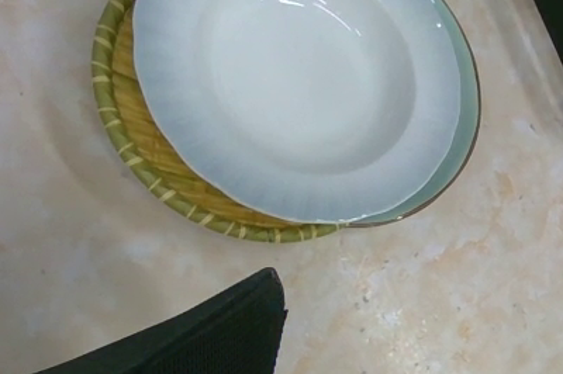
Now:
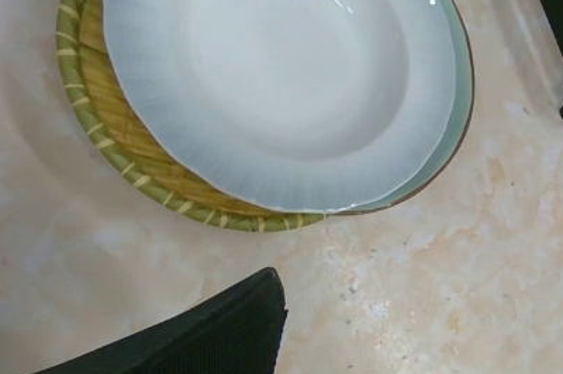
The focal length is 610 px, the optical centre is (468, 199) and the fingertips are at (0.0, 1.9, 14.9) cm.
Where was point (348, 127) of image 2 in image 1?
[358, 143]
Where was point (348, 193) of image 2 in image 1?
[359, 205]
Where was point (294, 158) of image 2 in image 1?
[308, 172]
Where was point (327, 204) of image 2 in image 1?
[339, 215]
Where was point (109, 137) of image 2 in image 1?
[137, 155]
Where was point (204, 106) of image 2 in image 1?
[224, 125]
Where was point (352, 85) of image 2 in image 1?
[362, 104]
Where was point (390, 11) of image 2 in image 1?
[397, 35]
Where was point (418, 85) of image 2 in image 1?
[425, 103]
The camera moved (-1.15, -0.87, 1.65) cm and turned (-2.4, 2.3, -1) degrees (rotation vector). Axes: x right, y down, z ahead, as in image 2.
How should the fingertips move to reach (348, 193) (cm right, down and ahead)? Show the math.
Match in image 1: (359, 205)
Lens distortion: small
Without the rotation = (359, 205) rotated by (2.4, -2.3, 1) degrees = (334, 177)
Shift in y = 177 - 193 = -16 px
Pixels from centre = 177 - 199 = -22 px
Depth = (focal length * move down - pixels from centre * move ahead) / shift = (610 * (-0.87) - (-22) * 1.65) / (-16) = (-530.7 - (-36.3)) / (-16) = -494.4 / (-16) = 30.9 cm
Right of the camera = (x - centre x) * depth / focal length = (348 - 468) * 30.9 / 610 = -6.1 cm
Down from the camera = (y - centre y) * depth / focal length = (193 - 199) * 30.9 / 610 = -0.3 cm
From the fingertips = (right, down, depth) - fingertips = (-6.1, -0.3, 30.9) - (0.0, 1.9, 14.9) = (-6.1, -2.2, 16.0) cm
Between the fingers? no
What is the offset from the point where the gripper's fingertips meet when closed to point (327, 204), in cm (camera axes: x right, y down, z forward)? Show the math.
Match in image 1: (339, 215)
Lens distortion: small
Without the rotation = (339, 215) rotated by (2.4, -2.3, 1) degrees = (313, 187)
Shift in y = 187 - 204 = -17 px
Pixels from centre = 187 - 199 = -12 px
Depth = (focal length * move down - pixels from centre * move ahead) / shift = (610 * (-0.87) - (-12) * 1.65) / (-17) = (-530.7 - (-19.8)) / (-17) = -510.9 / (-17) = 30.1 cm
Right of the camera = (x - centre x) * depth / focal length = (327 - 468) * 30.1 / 610 = -7.0 cm
Down from the camera = (y - centre y) * depth / focal length = (204 - 199) * 30.1 / 610 = 0.2 cm
From the fingertips = (right, down, depth) - fingertips = (-7.0, 0.2, 30.1) - (0.0, 1.9, 14.9) = (-7.0, -1.7, 15.2) cm
Between the fingers? no
